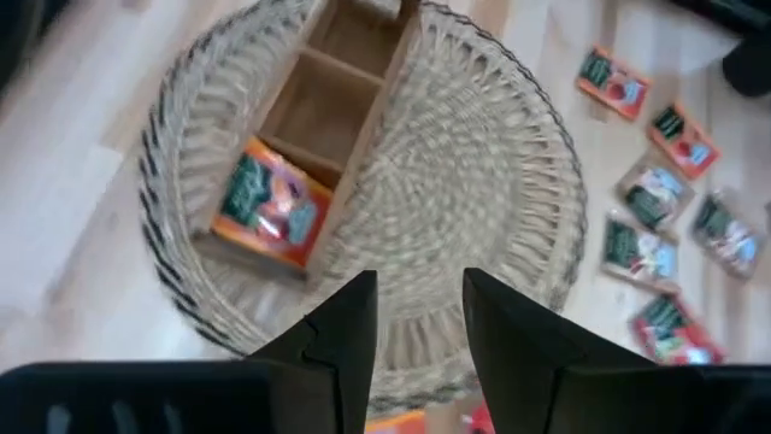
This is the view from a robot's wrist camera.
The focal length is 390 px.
(1) From the tips of the fingers, how far forward along the approach axis is the dark green label at pixel 622,252? No need to be exact.
Solution: roughly 23 centimeters
(2) How far forward is the orange tea packet at pixel 269,218, measured from the fingertips along where the gripper points? No need to be exact.
Solution: roughly 14 centimeters
(3) In this wrist-cam shot, is the orange tea packet at pixel 269,218 on the left or the right side of the fingers?
Solution: left
(4) Tell me the sideways distance I'd have to cover to line up with the dark green label at pixel 622,252. No need to be exact.
Solution: 21 centimeters right
